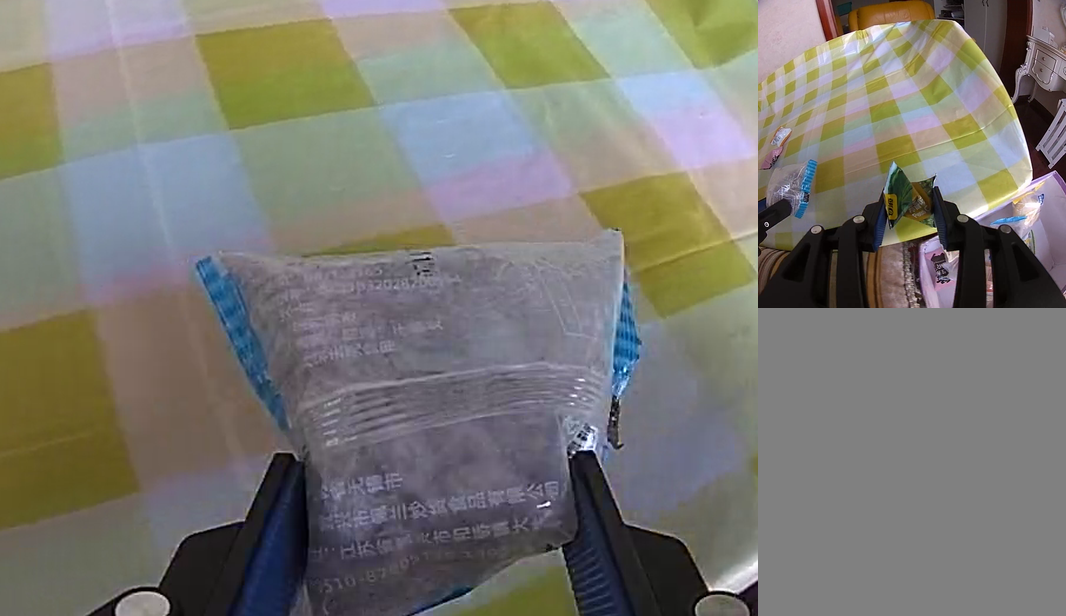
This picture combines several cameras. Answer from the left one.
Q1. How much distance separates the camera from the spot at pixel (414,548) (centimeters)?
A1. about 10.7 centimeters

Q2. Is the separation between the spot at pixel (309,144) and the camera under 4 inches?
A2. no

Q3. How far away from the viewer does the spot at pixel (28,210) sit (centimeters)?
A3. about 20.7 centimeters

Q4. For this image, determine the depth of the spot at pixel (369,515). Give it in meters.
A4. about 0.108 meters

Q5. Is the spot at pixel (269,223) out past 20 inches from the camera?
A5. no

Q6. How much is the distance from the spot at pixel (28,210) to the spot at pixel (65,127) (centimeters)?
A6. about 3.6 centimeters

